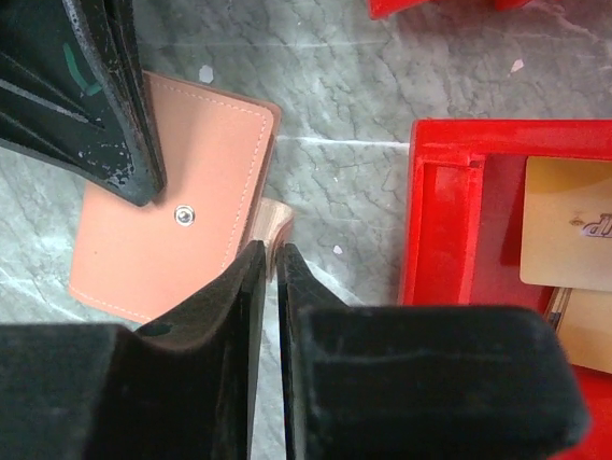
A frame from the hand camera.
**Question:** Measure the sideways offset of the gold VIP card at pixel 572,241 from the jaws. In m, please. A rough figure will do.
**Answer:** right 0.12

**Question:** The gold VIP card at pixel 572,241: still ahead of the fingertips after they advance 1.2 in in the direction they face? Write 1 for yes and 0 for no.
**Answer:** 0

